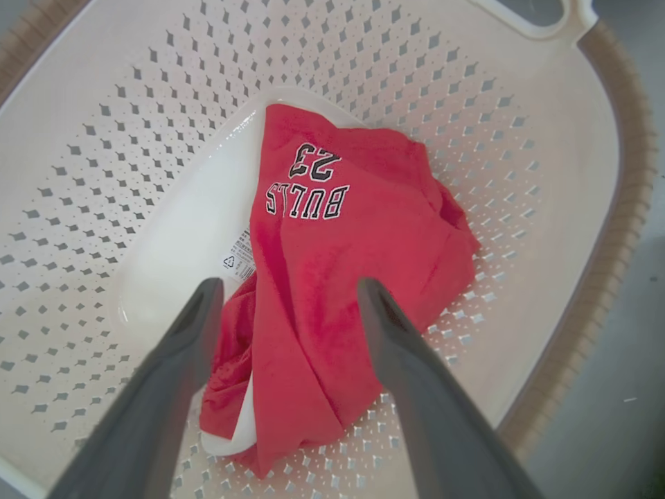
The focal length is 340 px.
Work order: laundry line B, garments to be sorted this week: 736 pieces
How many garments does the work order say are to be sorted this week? The work order lists 736 pieces.
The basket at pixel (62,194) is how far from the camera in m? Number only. 0.17
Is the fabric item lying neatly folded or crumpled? Crumpled
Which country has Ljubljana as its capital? Slovenia
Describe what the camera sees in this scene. The camera looks down into a pale plastic basket with a pattern of small holes in its sides. A red garment with dark lettering outlined in white lies at the bottom. Two dark gripper fingers reach in from the lower edge of the view.
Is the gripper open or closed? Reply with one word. Open
